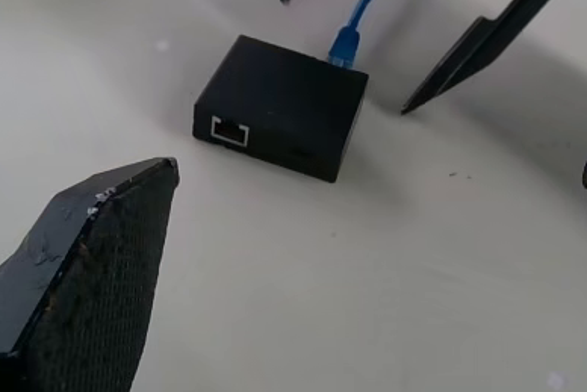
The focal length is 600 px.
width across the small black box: 5 cm
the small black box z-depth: 20 cm
